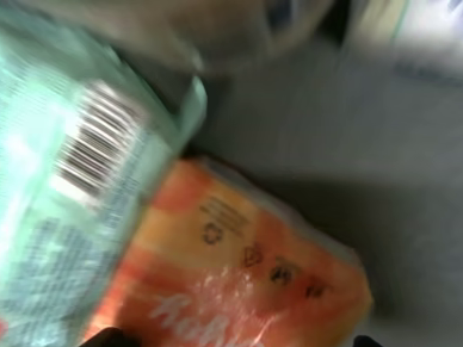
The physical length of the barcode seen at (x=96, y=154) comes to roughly 3 cm.
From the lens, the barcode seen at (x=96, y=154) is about 9 cm away.
